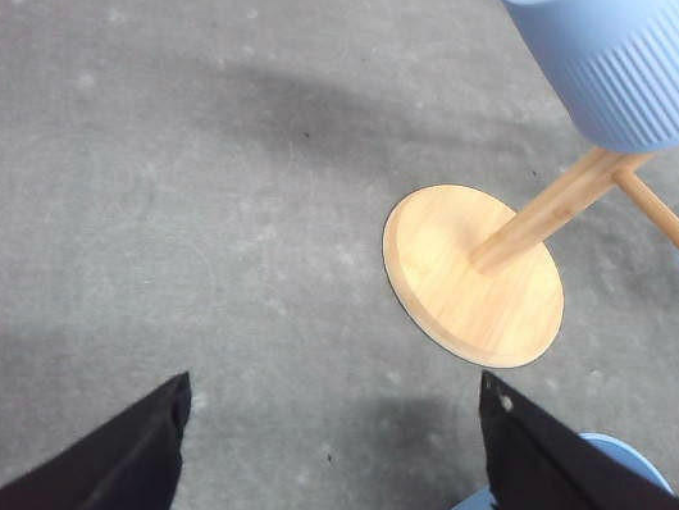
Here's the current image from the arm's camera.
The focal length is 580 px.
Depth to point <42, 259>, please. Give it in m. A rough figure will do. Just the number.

0.33

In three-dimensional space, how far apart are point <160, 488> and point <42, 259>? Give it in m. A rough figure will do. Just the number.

0.26

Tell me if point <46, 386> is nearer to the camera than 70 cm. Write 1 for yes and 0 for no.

1

